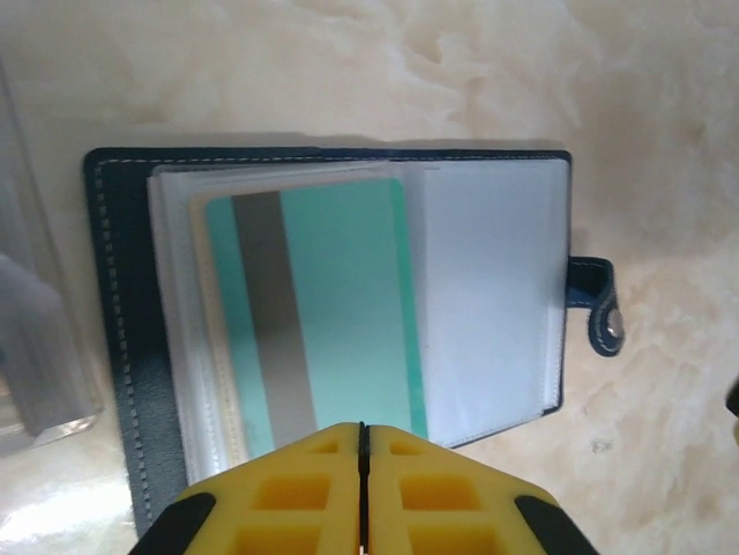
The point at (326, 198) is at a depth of 12.4 cm.
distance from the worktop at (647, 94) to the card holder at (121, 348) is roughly 22.1 cm
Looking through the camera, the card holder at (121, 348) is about 11.0 cm away.
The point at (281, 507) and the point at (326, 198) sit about 7.8 cm from each other.
